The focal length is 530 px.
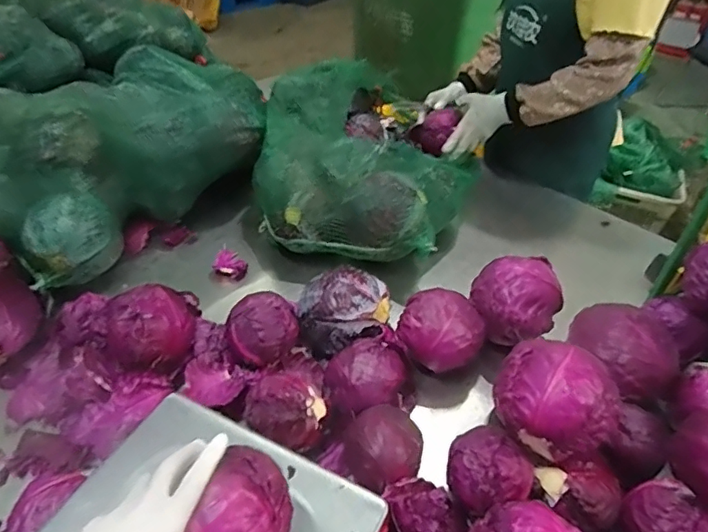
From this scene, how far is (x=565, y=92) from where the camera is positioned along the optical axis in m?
1.115

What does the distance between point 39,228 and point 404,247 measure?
59.8cm

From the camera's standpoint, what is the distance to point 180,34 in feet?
5.314

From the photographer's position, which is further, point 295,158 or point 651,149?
point 651,149

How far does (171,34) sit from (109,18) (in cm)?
17.1

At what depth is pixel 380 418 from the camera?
64.9cm

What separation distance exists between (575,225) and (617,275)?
199 mm

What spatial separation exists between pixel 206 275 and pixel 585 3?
920 mm

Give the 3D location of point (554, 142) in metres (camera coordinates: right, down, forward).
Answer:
(0.494, -0.303, 1.310)

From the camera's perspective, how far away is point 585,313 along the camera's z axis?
0.793 m

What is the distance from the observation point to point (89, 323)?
789 millimetres

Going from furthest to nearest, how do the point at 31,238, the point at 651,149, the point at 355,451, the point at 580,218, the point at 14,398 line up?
the point at 651,149 > the point at 580,218 > the point at 31,238 > the point at 14,398 > the point at 355,451

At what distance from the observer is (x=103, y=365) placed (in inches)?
29.23

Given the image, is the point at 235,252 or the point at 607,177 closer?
the point at 235,252

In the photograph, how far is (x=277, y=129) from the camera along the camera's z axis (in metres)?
1.165

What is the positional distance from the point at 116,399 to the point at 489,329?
1.779ft

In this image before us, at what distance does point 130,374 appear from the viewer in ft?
2.399

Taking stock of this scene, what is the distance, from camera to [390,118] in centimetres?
149.5

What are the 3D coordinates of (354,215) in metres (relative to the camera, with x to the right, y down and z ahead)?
(0.001, -0.089, 0.929)

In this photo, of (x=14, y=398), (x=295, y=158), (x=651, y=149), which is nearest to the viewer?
(x=14, y=398)

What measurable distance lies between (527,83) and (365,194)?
521 millimetres

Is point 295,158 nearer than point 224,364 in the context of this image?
No

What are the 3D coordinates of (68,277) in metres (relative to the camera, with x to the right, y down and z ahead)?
(-0.466, 0.019, 0.867)
